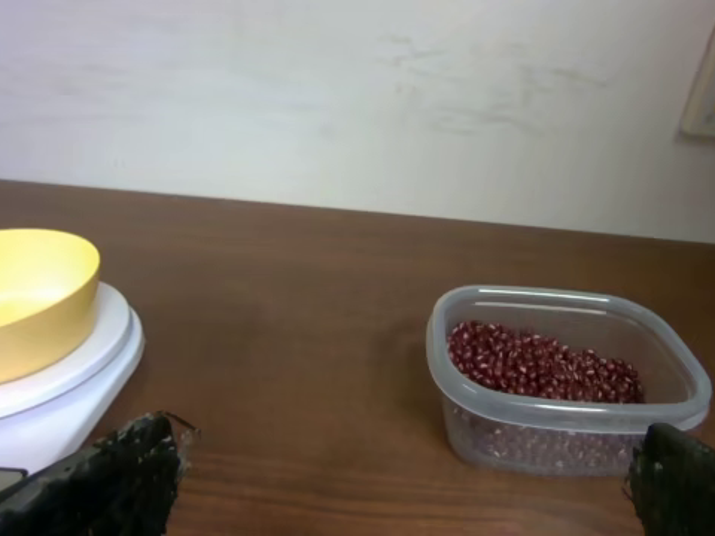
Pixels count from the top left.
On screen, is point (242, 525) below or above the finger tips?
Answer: below
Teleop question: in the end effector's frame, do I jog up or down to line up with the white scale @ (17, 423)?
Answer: down
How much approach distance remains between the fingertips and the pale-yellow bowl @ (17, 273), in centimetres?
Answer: approx. 22 cm
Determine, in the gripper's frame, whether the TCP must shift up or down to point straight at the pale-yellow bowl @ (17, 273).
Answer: down
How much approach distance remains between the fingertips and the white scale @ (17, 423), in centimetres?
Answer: approx. 13 cm
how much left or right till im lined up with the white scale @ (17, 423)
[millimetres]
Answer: 219 mm to the left
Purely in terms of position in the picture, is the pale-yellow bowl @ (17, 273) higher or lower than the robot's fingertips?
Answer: higher
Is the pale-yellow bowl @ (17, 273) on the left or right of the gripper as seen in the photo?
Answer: left
